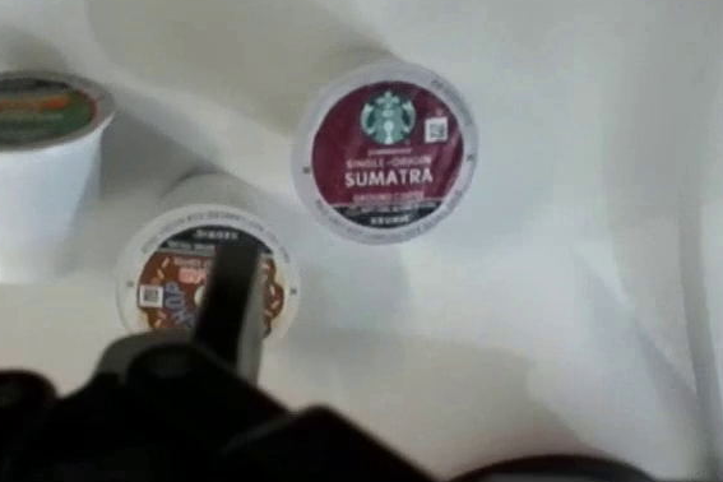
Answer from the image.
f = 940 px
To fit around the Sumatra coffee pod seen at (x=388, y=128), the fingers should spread 2 inches.
